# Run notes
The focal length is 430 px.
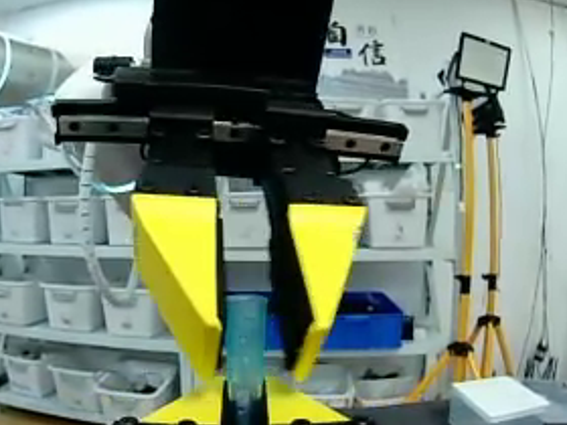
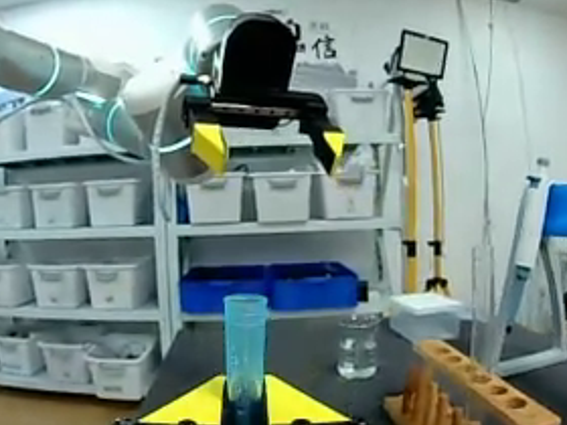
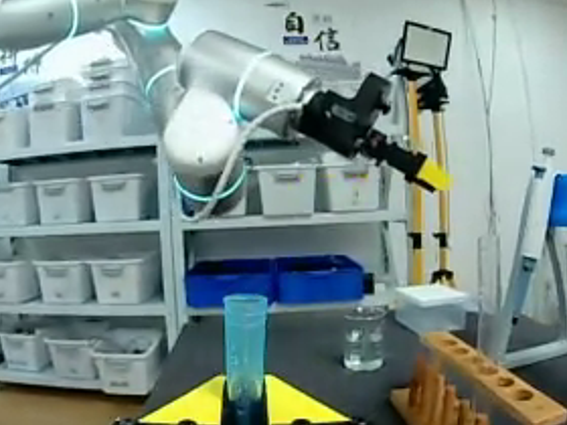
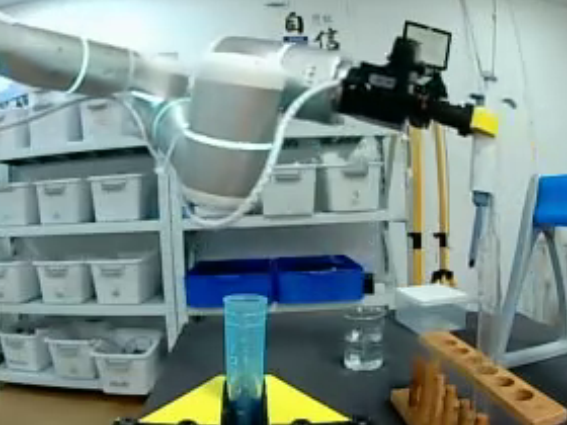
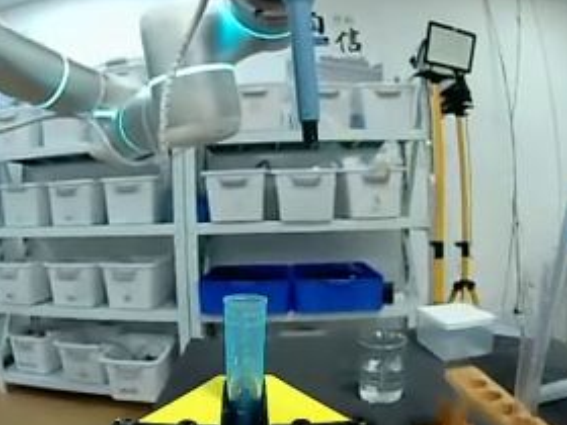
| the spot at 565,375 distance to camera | 50 cm |
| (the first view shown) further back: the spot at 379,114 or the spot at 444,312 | The spot at 444,312 |
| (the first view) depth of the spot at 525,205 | 231 cm |
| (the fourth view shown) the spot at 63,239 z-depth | 244 cm |
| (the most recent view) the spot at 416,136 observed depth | 195 cm |
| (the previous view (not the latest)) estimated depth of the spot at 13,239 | 241 cm |
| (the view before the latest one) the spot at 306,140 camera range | 224 cm |
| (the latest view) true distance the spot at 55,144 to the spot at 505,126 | 272 cm |
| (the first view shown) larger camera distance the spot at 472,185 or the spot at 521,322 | The spot at 521,322 |
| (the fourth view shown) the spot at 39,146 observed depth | 194 cm |
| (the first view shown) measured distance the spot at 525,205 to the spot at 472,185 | 94 cm |
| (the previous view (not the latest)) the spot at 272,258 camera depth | 259 cm |
